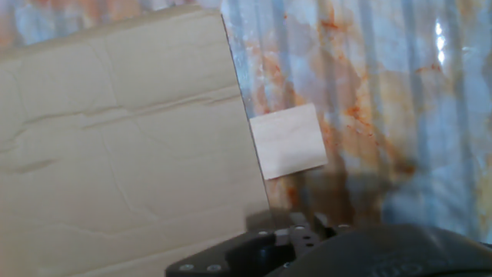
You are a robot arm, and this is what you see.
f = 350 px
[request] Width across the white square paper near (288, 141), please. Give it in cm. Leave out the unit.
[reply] 6.1
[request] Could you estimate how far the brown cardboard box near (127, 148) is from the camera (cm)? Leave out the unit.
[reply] 36.2
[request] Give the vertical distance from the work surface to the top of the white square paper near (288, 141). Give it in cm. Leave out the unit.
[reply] 5.9
